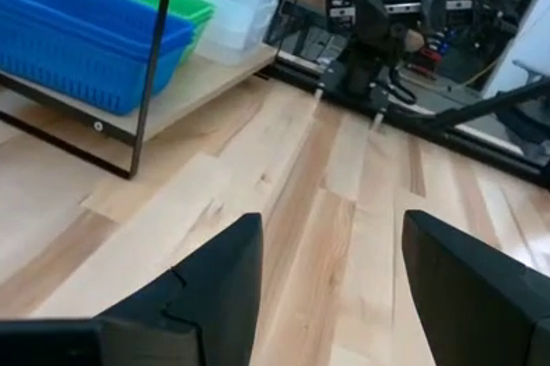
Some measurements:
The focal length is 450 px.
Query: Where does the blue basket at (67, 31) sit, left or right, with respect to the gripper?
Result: Left.
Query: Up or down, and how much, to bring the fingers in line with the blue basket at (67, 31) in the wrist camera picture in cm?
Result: Up 2.7 centimetres.
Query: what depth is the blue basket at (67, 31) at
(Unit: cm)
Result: 34.8 centimetres.
